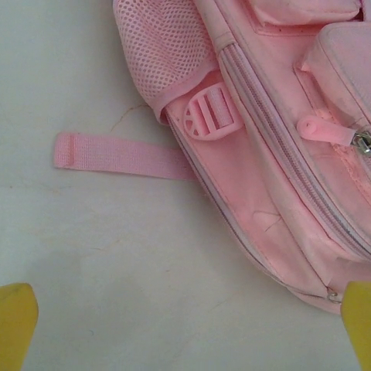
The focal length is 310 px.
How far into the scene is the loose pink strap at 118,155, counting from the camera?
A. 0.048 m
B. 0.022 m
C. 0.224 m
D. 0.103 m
C
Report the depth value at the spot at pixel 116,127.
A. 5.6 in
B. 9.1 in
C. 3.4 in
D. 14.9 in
B
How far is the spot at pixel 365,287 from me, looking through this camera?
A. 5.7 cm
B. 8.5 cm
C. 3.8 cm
B
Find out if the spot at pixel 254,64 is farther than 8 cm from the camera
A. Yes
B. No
A
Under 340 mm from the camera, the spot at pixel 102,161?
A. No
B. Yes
B
